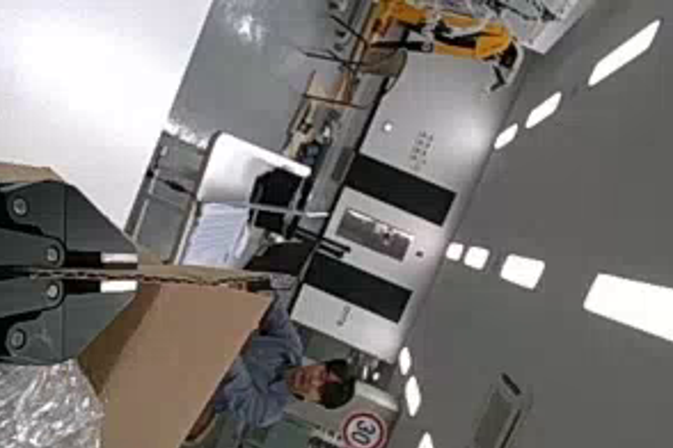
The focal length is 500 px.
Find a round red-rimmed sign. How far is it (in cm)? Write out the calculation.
Location: (362, 428)
Edge pixels: (342, 433), (385, 433)
Size in pixels = 385 - 342 = 43 px
Physical size ≈ 43.1 cm
Distance from the camera = focal length * physical size / size in pixels = 500 * 43.1 / 43 = 501.2 cm
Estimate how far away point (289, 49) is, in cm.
349.4
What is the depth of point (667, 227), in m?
3.04
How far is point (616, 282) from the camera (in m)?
3.25
